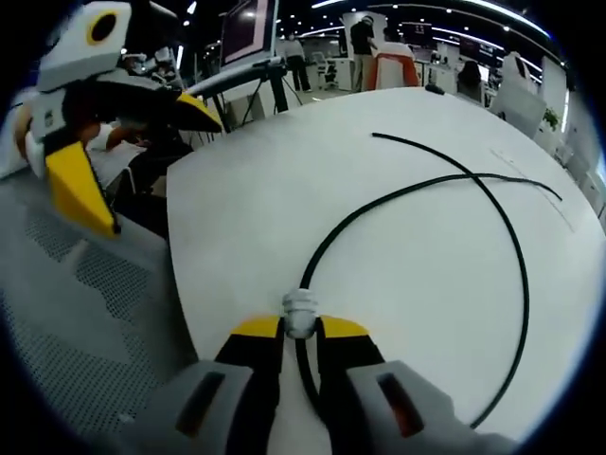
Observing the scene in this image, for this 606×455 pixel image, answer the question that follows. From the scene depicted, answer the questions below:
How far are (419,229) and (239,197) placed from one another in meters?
0.215

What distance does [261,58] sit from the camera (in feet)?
1.029

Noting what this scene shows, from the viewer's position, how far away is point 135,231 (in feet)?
0.580

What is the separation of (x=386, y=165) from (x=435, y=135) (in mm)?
187

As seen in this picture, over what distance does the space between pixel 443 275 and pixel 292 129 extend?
0.363 m

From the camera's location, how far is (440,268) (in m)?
0.143

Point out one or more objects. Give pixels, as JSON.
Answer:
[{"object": "small white plastic cable gland", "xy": [298, 309]}]

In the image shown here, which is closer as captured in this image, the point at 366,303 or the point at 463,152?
the point at 366,303

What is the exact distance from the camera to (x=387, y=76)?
1710 millimetres

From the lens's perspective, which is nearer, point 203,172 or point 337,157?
point 337,157

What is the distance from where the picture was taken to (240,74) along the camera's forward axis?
0.284 metres

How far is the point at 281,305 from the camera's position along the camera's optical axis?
5.84 inches

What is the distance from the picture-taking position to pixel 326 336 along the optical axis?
83 mm

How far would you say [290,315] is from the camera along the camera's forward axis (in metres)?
0.112

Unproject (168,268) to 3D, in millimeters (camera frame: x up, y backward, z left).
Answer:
(-50, -195, 162)

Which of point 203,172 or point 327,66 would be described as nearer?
point 203,172

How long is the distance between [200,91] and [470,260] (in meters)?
0.460

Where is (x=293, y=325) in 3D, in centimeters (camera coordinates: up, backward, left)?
(-5.8, -10.7, 0.6)
